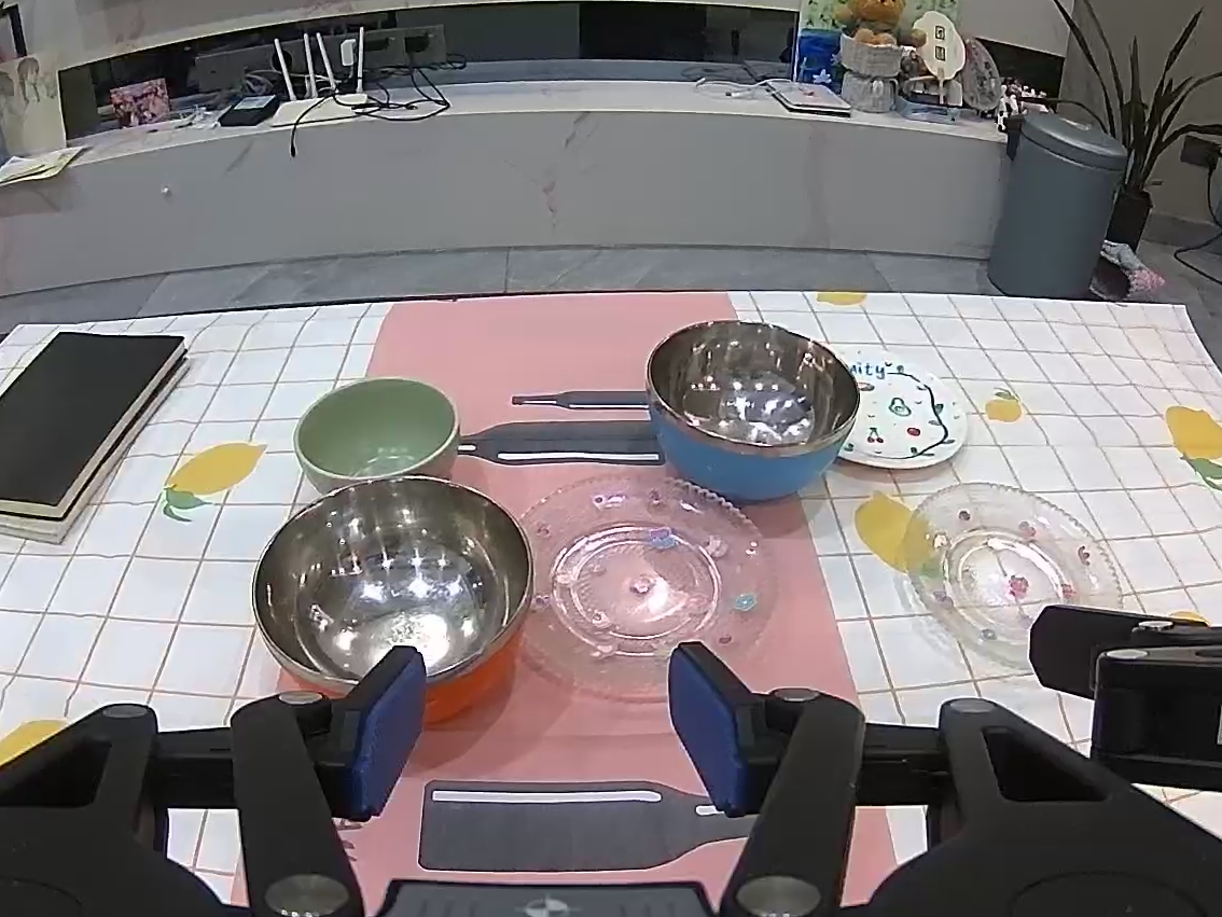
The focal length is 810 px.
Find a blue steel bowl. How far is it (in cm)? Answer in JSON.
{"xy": [751, 410], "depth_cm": 48.0}
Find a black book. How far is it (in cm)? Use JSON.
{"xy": [54, 421], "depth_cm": 52.1}
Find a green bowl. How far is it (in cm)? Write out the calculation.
Location: (377, 436)
Edge pixels: (295, 443), (458, 419)
Span in the image = √((458 − 295)² + (443 − 419)²) = 165 px
True span ≈ 9.8 cm
Depth = focal length × true span / span in the image = 810 × 9.8 / 165 = 48.1 cm
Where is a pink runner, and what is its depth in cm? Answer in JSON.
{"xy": [563, 355], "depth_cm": 60.4}
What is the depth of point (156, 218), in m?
1.553
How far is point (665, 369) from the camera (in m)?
0.479
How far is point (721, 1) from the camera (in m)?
1.507
